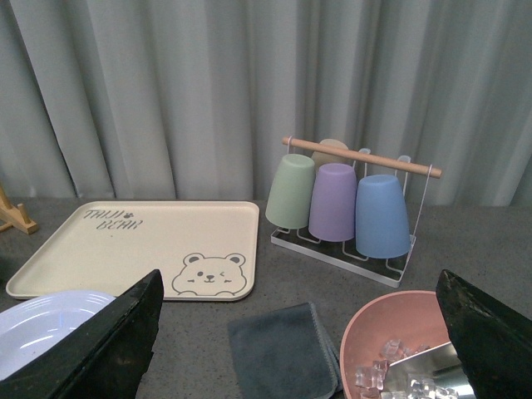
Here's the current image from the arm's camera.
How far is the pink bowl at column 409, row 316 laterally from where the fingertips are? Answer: right by 15.5 cm
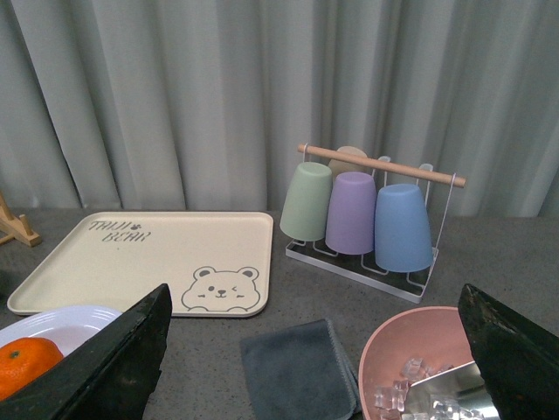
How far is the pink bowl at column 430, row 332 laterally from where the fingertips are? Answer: right by 15.4 cm
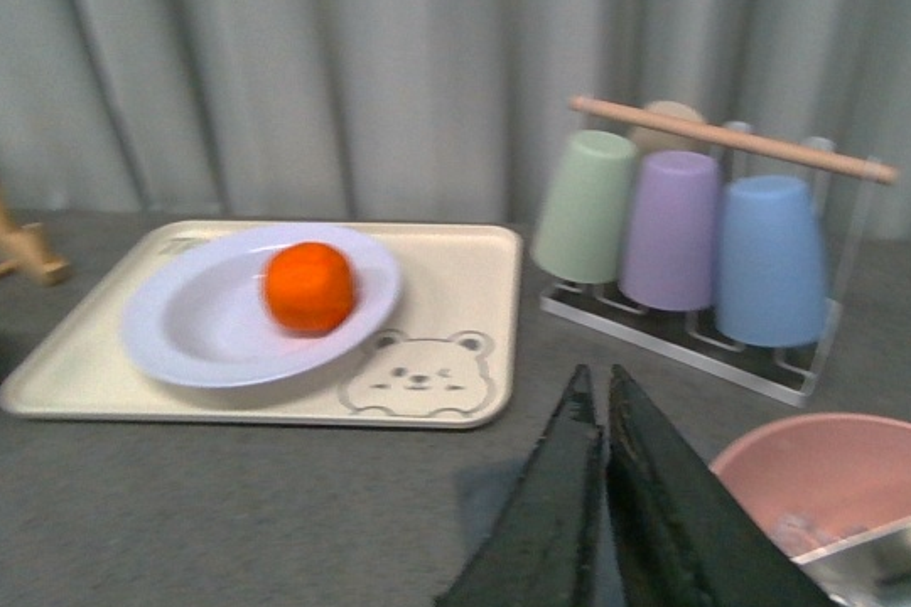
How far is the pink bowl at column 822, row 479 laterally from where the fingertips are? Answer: right by 15.7 cm
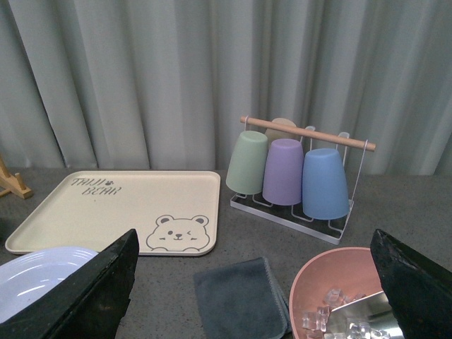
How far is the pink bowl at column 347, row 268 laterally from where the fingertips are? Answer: right by 15.4 cm
